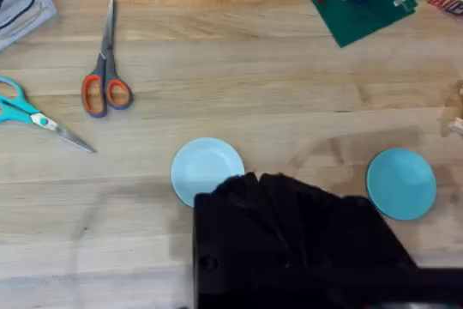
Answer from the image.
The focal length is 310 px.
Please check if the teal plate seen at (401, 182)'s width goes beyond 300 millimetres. no
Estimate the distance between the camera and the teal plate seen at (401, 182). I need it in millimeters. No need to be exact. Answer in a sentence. That's 505 millimetres.
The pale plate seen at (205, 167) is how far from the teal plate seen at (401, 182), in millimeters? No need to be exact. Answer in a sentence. It comes to 320 millimetres.
